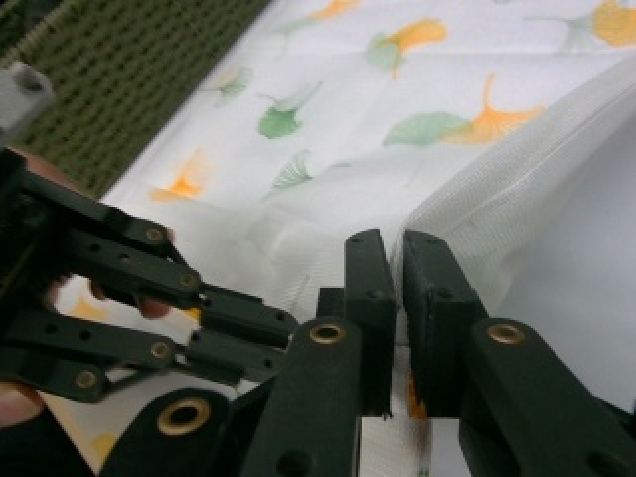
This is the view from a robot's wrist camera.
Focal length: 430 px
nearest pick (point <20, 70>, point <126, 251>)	Point <20, 70>
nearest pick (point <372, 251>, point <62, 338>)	Point <372, 251>
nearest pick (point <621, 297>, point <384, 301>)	Point <384, 301>
